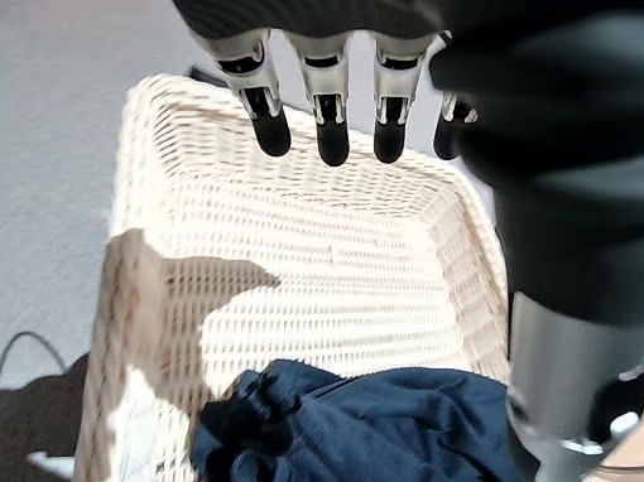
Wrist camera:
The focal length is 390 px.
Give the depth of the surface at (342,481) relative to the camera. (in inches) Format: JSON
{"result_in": 8.4}
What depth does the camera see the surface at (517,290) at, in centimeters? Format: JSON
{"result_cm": 6.5}
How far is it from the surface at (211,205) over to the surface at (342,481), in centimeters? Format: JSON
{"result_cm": 22.1}
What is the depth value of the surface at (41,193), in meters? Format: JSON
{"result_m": 0.346}
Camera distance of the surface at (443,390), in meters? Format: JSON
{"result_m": 0.279}
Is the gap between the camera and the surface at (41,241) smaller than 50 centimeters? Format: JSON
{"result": true}
